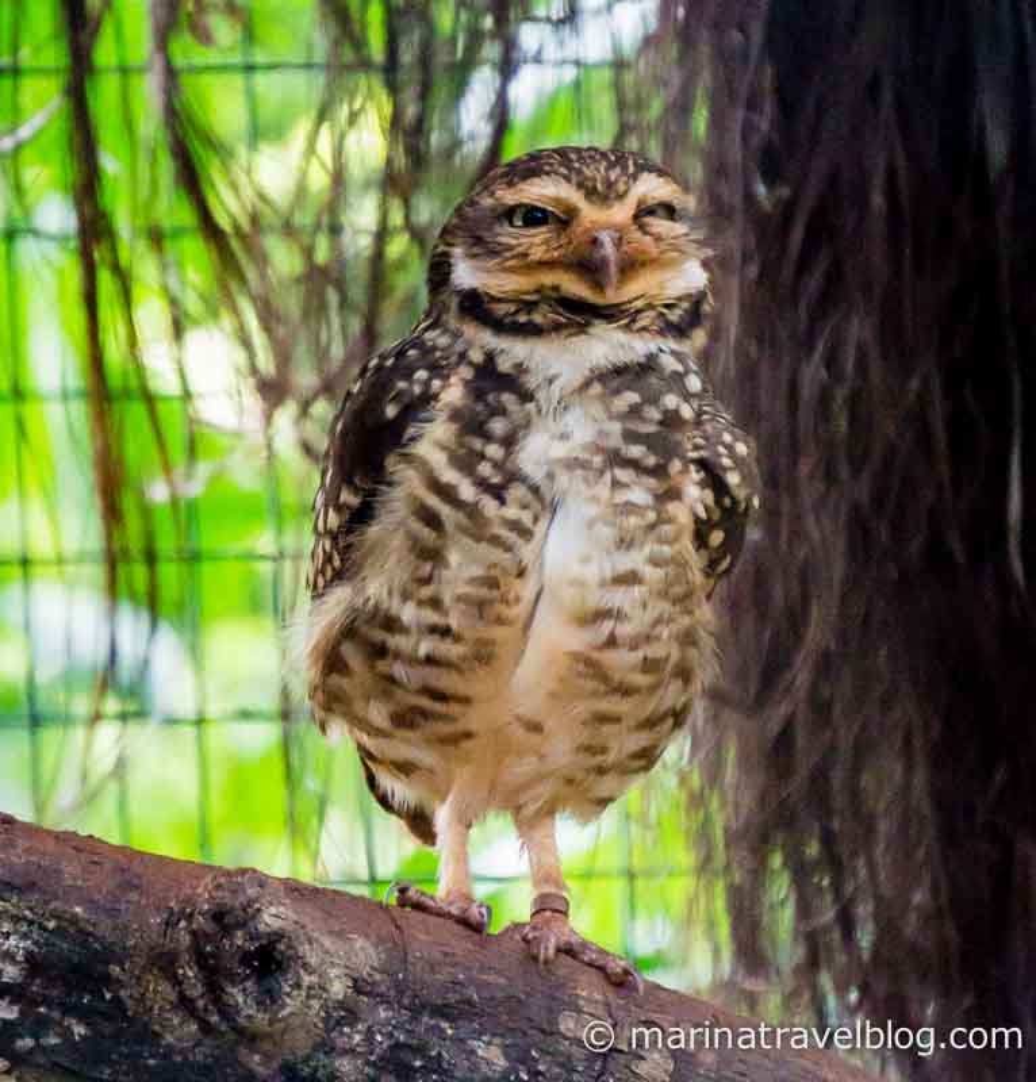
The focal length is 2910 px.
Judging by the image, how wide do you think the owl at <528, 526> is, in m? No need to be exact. About 0.12 m
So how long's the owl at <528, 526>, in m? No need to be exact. About 0.23 m
